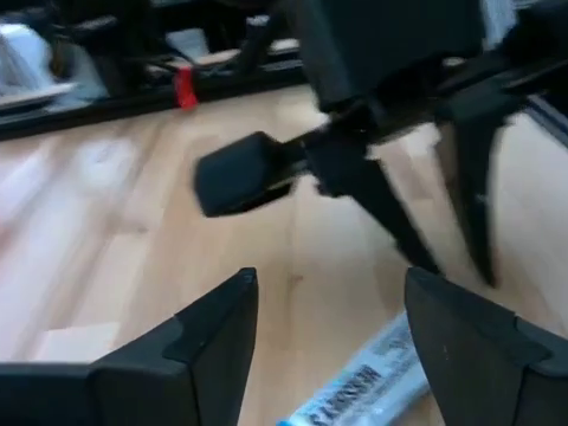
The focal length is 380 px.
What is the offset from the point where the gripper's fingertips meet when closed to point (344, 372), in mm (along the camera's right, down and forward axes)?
(9, 41, 37)

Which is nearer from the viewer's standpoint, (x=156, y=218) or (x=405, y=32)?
(x=405, y=32)

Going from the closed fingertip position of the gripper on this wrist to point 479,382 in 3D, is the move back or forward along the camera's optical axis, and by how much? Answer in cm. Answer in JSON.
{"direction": "back", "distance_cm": 4.1}

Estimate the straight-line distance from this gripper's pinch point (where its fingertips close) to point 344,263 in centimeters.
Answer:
9.5

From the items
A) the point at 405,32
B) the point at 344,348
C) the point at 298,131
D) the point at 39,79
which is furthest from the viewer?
the point at 39,79

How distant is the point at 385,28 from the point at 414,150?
0.166m

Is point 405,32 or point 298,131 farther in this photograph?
point 298,131

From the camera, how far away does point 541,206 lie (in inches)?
8.06

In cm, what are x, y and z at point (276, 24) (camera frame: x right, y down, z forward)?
(-0.7, -18.7, 38.0)

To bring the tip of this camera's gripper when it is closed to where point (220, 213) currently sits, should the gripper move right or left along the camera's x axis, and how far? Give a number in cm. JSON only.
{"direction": "left", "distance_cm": 4.2}

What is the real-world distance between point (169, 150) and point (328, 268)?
0.209m

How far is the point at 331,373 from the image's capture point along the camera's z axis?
6.14 inches

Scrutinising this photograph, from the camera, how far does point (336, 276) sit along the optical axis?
19.6cm

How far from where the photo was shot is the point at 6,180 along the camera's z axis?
0.366 m

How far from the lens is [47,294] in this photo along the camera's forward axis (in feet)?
0.756

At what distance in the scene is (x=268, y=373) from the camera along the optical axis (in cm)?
16.2

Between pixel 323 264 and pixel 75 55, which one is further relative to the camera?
pixel 75 55

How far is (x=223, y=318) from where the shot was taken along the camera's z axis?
0.240 ft

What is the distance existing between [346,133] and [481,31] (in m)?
0.061

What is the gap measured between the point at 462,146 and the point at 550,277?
3.10 inches

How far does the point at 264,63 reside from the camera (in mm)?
408

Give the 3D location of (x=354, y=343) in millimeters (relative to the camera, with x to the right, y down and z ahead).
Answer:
(31, 57, 165)

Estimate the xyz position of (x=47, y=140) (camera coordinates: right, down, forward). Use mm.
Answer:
(-257, -79, 426)

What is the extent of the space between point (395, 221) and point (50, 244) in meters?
0.236

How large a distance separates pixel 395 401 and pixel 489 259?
7.4 cm

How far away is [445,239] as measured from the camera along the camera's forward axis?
20.0 centimetres

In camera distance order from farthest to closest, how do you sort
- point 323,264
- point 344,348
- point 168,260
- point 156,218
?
point 156,218 → point 168,260 → point 323,264 → point 344,348
